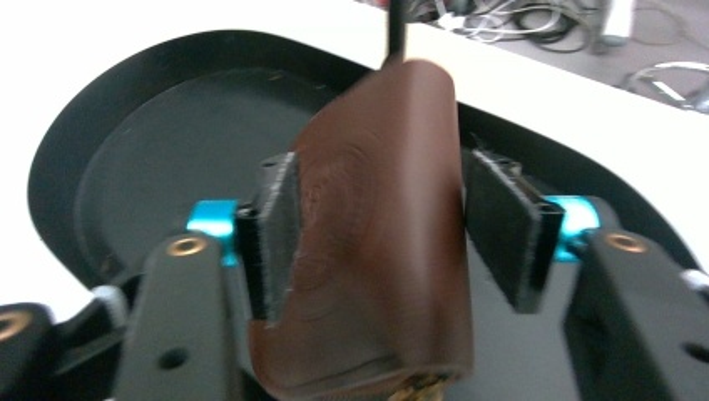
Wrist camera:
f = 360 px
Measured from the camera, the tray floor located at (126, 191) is 19.2 cm away.
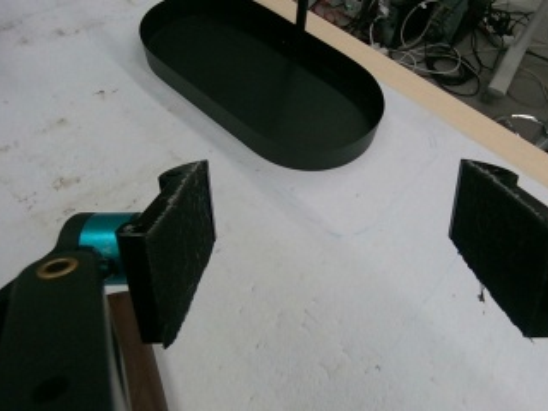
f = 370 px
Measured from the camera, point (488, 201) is 8.9 cm away.
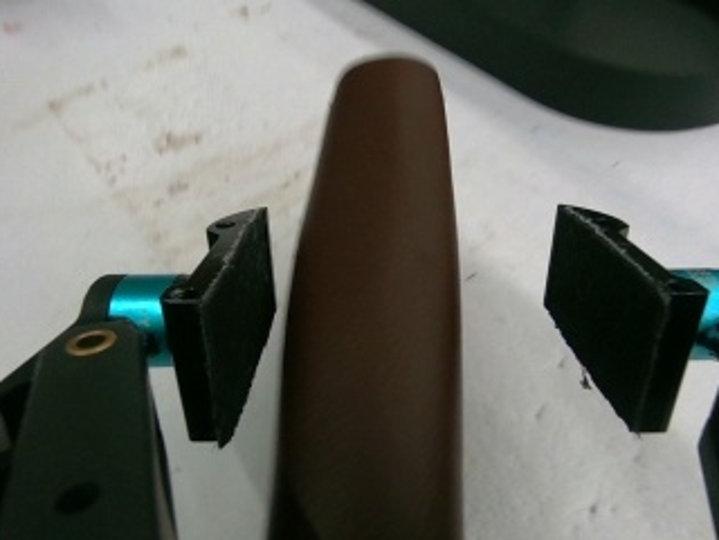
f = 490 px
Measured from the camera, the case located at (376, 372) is 9.9 cm away.
